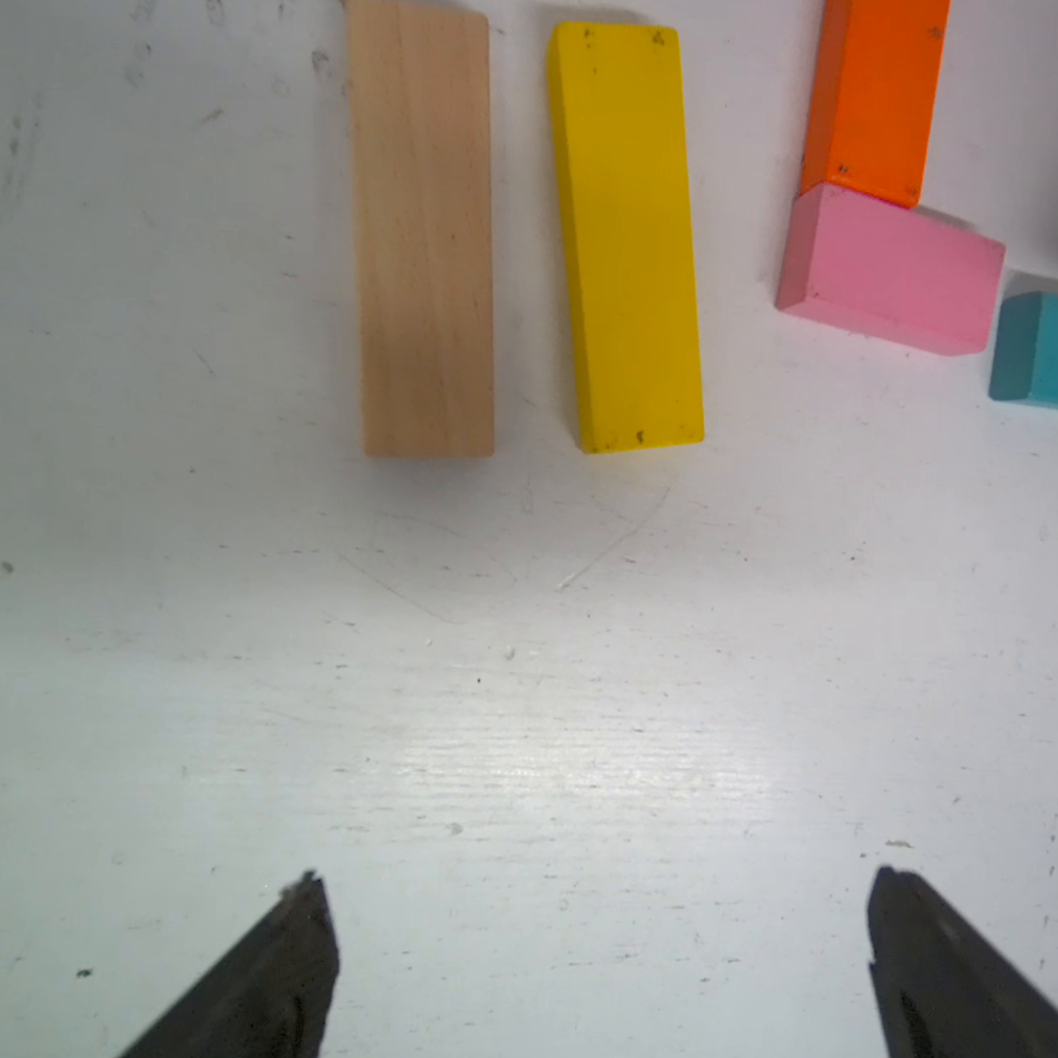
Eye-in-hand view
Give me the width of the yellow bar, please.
31mm
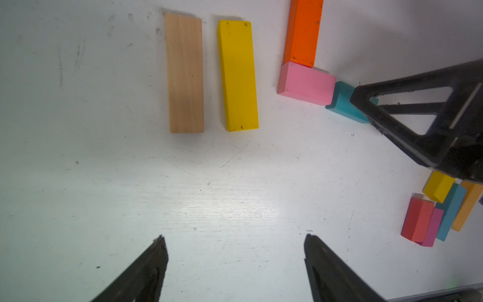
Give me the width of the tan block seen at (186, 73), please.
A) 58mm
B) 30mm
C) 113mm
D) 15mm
B
